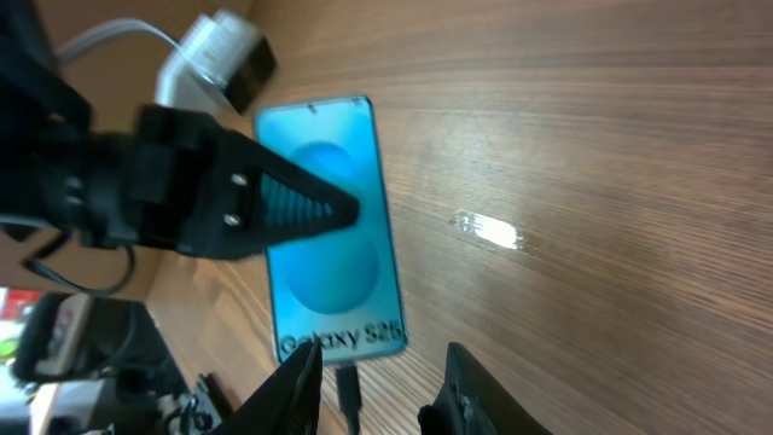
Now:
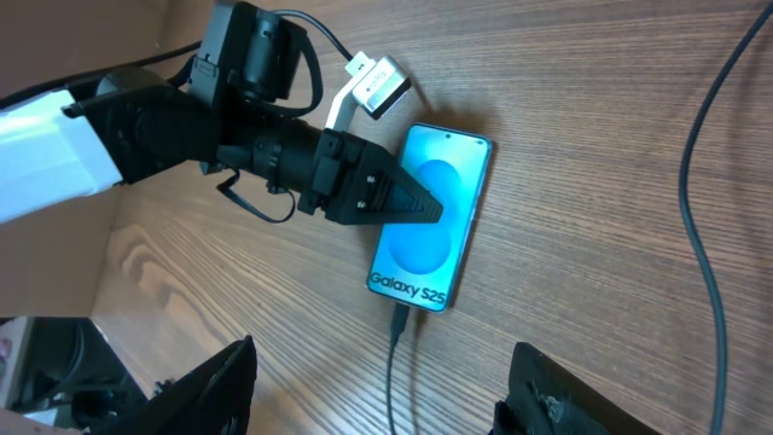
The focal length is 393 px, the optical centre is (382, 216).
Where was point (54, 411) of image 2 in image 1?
[101, 383]
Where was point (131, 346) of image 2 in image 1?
[178, 335]
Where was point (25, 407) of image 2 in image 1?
[77, 376]
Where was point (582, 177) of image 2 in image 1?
[656, 228]
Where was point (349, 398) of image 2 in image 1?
[386, 421]
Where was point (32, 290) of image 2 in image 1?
[99, 271]
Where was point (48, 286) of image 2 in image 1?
[113, 270]
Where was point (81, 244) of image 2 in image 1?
hidden
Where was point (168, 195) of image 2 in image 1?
hidden
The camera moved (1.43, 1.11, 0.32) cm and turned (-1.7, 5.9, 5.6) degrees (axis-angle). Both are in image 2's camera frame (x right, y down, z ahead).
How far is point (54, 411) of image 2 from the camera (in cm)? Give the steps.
In image 1: (101, 383)
Lens distortion: small
Without the rotation = (101, 383) rotated by (1.7, -5.9, -5.6) degrees = (58, 413)
Disparity in x = 58 − 54 = 4 px, too small to triangulate
Estimated depth ≈ 180.1 cm
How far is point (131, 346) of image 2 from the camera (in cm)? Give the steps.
In image 1: (178, 335)
Lens distortion: small
Without the rotation = (178, 335) rotated by (1.7, -5.9, -5.6) degrees = (139, 351)
Disparity in x = 139 − 131 = 8 px, too small to triangulate
Estimated depth ≈ 68.5 cm
